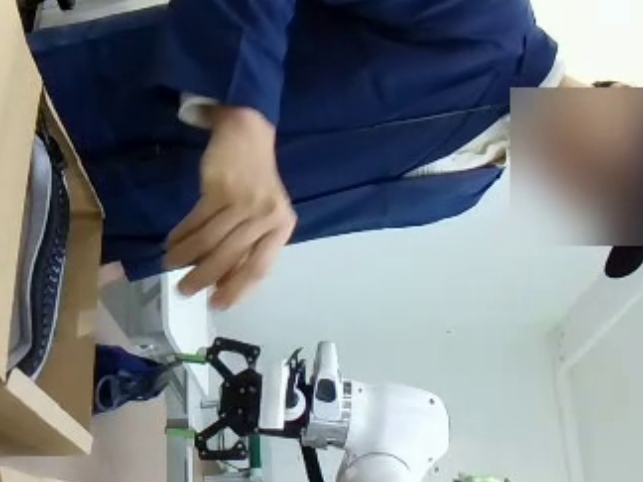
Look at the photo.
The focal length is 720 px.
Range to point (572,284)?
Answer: 3.84 m
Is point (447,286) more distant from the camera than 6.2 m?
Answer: no
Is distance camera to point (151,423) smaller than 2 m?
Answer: yes
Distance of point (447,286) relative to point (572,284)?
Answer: 0.71 m
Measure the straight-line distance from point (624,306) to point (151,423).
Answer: 3.12 m
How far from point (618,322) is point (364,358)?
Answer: 1.46 m
